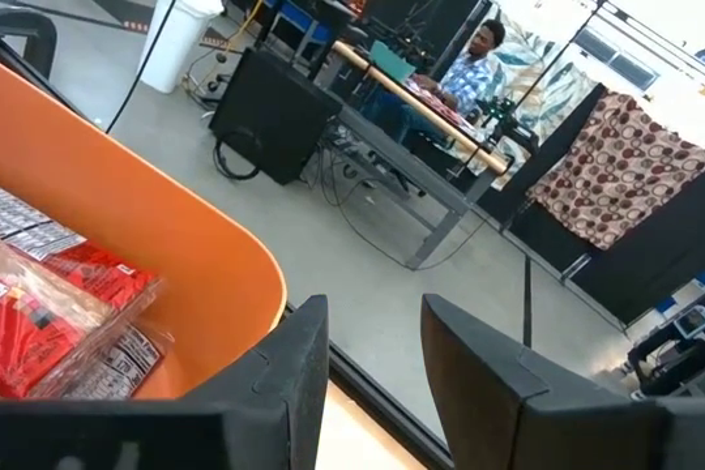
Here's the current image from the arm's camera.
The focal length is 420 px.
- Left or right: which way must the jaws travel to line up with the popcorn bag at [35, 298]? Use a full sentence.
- Compared with the jaws, the popcorn bag at [35, 298] is off to the left.
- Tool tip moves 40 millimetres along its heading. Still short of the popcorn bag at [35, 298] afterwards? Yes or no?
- yes
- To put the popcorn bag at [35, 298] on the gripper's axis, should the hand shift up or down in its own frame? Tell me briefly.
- The gripper should go down.
